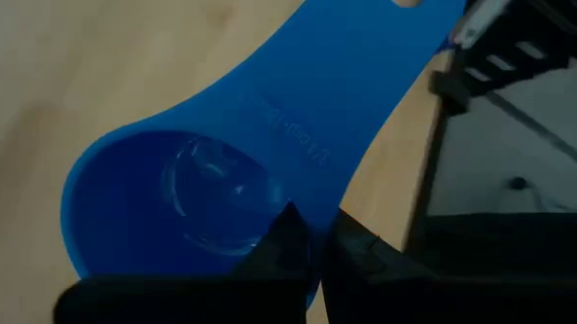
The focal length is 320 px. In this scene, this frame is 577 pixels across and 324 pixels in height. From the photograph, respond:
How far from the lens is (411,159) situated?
1.089 feet

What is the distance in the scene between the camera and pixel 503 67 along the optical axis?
51.5 cm

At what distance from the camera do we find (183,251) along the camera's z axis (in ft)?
0.42

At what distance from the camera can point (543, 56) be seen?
1.555 feet

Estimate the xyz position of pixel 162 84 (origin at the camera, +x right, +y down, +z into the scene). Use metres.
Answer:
(-0.102, -0.063, 0.252)

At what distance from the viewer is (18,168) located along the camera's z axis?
210 millimetres

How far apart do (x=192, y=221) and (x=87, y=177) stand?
51 mm

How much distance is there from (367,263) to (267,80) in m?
0.05

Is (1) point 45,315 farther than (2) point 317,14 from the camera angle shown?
Yes

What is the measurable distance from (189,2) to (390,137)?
0.23 metres

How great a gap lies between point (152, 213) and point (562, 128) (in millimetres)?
2330

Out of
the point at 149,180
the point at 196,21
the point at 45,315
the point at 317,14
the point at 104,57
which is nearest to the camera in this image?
the point at 317,14

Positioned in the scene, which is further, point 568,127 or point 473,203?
point 568,127

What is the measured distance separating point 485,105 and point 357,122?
180.4 centimetres

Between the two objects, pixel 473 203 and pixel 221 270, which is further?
pixel 473 203

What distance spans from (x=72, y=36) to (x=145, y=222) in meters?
0.19

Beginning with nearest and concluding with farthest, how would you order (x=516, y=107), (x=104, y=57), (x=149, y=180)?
(x=149, y=180) → (x=104, y=57) → (x=516, y=107)

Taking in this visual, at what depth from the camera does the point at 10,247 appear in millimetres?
203

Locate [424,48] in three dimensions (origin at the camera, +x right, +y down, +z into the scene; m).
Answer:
(0.032, -0.027, 0.074)

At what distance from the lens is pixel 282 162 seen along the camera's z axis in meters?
0.08

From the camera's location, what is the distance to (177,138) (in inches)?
4.71

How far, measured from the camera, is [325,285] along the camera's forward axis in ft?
0.29

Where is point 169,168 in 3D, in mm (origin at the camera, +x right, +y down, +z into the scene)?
(-49, 3, 128)
